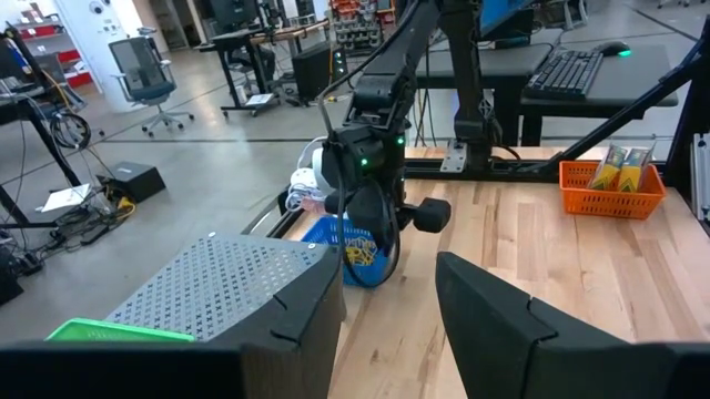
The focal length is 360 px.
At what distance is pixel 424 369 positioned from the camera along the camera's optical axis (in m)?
0.449

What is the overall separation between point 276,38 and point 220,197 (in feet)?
8.884

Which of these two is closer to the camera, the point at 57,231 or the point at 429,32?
the point at 429,32

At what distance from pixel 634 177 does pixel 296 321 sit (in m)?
0.740

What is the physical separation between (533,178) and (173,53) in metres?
7.317

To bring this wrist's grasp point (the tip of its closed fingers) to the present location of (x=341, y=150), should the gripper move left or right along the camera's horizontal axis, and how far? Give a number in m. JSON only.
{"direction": "left", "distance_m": 0.030}

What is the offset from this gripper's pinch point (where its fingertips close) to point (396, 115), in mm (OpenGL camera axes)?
(38, 129, -343)

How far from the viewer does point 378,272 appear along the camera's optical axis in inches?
22.61

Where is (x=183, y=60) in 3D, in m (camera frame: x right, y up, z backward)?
(-3.203, 2.618, -6.539)

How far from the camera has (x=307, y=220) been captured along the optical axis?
78.6 cm

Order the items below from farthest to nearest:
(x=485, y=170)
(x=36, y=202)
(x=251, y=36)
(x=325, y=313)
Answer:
(x=251, y=36), (x=36, y=202), (x=485, y=170), (x=325, y=313)

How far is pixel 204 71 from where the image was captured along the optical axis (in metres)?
6.354

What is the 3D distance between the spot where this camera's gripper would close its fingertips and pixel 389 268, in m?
0.474

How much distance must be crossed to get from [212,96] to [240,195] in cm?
344.3

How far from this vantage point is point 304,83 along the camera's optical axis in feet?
15.512

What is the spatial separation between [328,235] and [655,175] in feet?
1.947

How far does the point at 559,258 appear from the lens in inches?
22.48

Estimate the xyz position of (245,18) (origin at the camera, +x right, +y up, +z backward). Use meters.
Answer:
(-1.436, 2.360, -4.552)

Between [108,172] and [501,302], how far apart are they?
12.780ft

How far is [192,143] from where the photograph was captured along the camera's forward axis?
4.138 meters

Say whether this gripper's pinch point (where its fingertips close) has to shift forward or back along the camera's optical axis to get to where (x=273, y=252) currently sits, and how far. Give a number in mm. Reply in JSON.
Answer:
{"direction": "forward", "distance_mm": 366}

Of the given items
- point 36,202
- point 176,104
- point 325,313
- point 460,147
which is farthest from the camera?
point 176,104

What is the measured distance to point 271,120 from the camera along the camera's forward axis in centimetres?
441.7

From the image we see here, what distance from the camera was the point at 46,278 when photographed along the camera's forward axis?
7.594ft

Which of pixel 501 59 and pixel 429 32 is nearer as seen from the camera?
pixel 429 32

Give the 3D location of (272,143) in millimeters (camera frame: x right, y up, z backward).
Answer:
(-894, 619, -3742)

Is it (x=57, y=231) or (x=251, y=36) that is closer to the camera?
(x=57, y=231)
